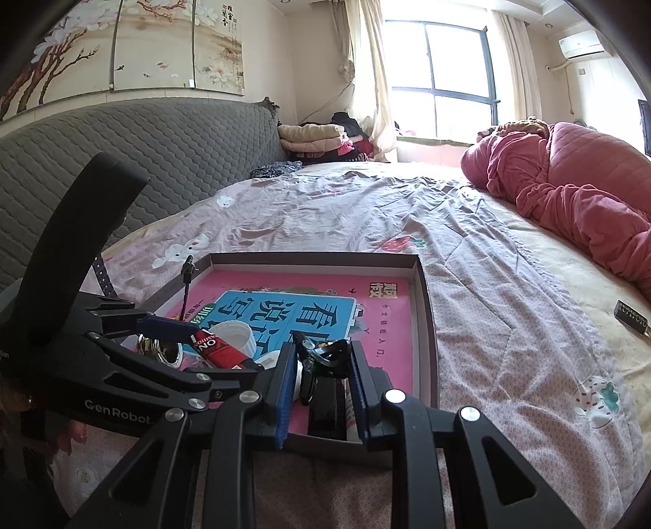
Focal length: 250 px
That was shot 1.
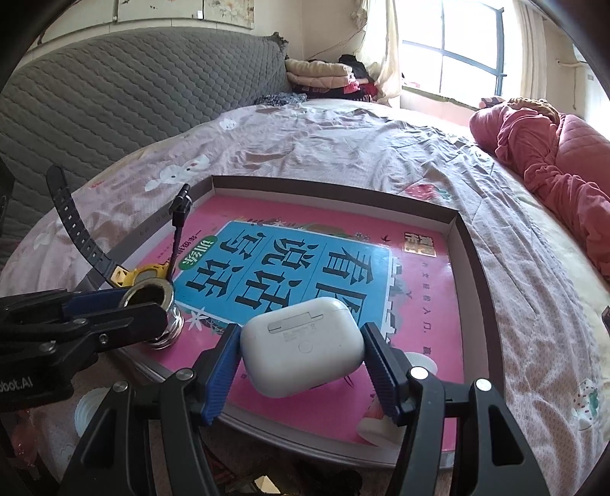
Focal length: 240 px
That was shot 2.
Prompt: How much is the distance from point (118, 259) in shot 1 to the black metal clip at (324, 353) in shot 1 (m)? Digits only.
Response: 0.595

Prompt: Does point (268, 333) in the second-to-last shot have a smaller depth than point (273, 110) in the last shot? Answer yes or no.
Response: yes

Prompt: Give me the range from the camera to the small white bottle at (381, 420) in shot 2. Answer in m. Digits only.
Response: 0.084

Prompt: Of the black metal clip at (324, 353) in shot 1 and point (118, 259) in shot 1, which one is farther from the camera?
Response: point (118, 259) in shot 1

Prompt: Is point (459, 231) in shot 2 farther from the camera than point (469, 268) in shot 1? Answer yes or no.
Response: no

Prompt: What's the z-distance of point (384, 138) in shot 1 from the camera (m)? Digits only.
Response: 2.172

